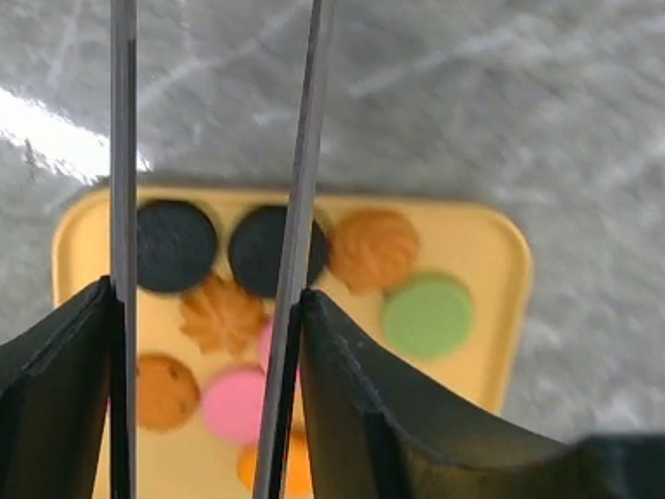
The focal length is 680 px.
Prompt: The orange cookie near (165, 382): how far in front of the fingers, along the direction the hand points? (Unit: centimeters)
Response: 7.1

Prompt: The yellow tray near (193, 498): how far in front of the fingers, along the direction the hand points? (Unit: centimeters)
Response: 3.7

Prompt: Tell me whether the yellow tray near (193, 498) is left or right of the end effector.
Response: left

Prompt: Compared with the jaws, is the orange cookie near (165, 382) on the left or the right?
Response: left

